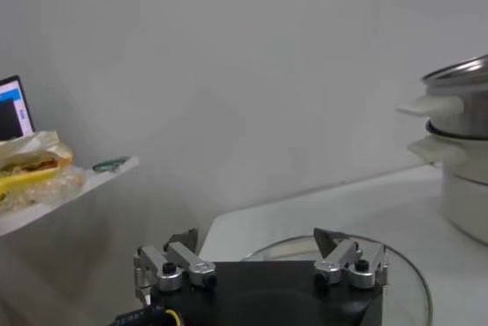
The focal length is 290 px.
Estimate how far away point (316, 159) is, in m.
0.71
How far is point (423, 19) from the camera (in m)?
0.61
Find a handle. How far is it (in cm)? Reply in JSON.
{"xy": [434, 150], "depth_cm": 37.4}
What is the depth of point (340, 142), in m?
0.69
